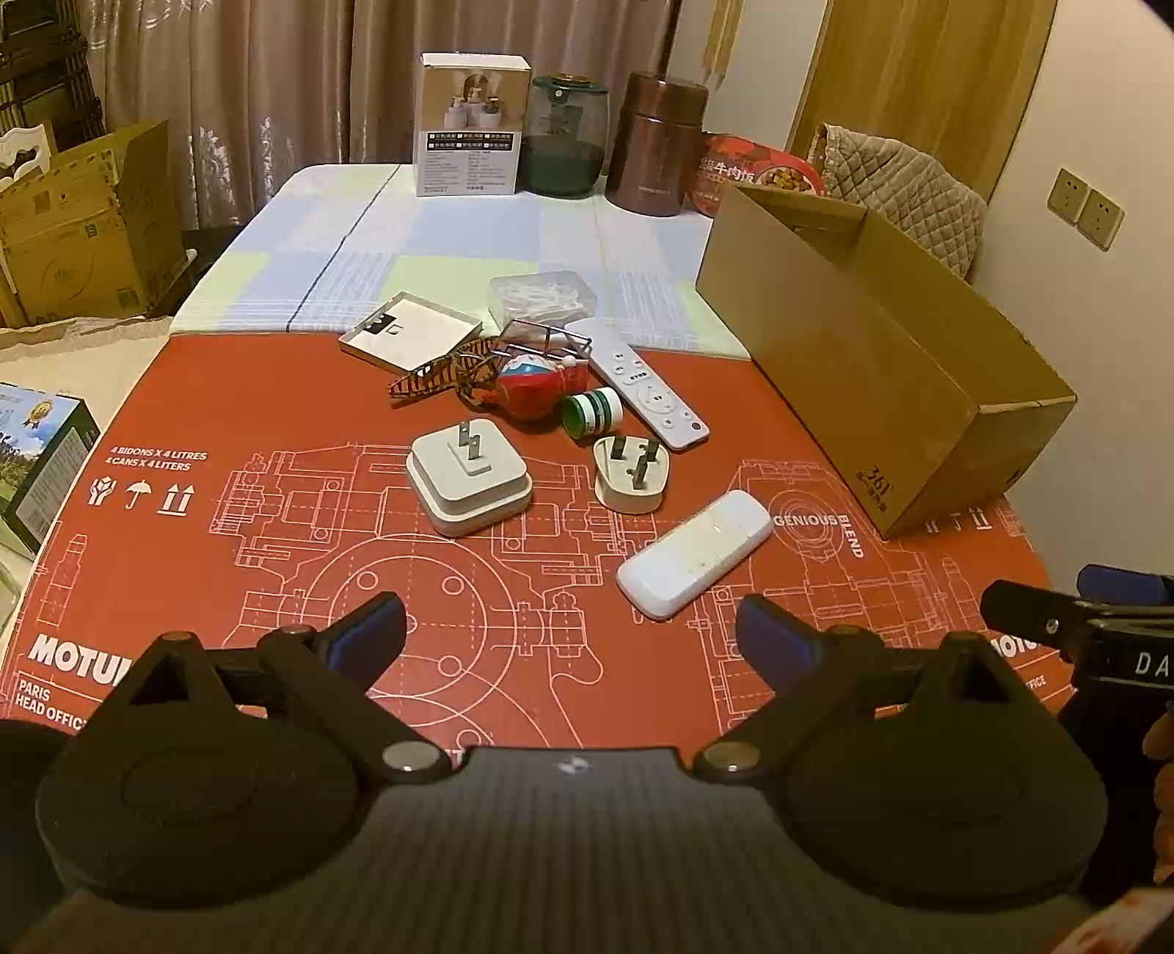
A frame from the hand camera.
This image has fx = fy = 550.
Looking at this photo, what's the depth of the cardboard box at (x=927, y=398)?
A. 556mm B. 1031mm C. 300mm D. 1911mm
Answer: C. 300mm
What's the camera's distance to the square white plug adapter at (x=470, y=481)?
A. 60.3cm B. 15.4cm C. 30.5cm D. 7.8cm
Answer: C. 30.5cm
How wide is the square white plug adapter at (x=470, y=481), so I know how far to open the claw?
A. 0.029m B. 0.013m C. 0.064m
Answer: C. 0.064m
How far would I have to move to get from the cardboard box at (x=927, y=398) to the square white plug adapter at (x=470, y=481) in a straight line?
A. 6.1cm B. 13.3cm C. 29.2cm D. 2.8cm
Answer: C. 29.2cm
